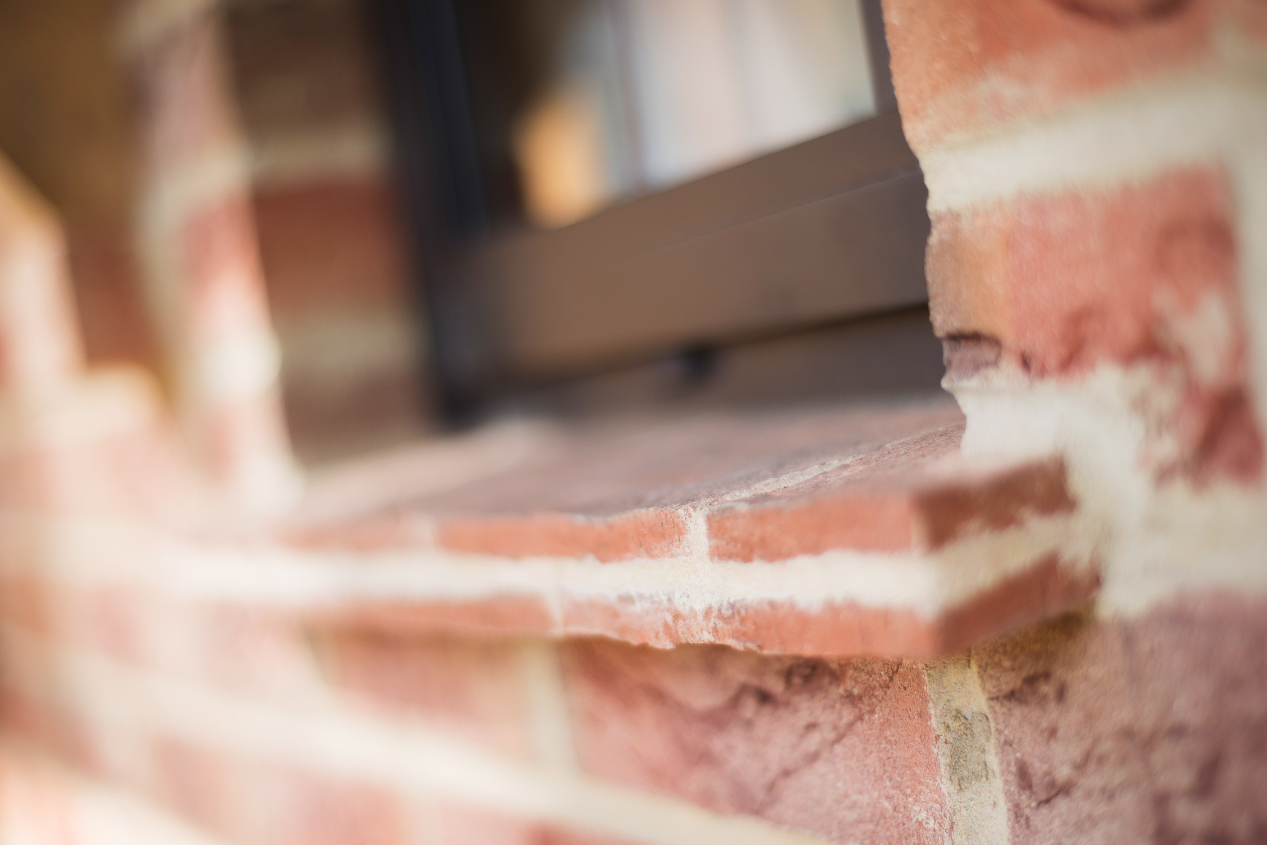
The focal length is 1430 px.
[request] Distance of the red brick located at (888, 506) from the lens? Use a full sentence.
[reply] The range from the camera to the red brick located at (888, 506) is 52.7 cm.
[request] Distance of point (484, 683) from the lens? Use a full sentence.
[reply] The range from the camera to point (484, 683) is 81.9 cm.
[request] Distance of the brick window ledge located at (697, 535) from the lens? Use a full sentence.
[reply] The range from the camera to the brick window ledge located at (697, 535) is 60.2 cm.
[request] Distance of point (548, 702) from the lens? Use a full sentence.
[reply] The range from the camera to point (548, 702) is 77.9 cm.
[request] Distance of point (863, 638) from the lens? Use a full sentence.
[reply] The range from the camera to point (863, 638) is 54.8 cm.
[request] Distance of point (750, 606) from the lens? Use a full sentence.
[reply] The range from the camera to point (750, 606) is 58.8 cm.
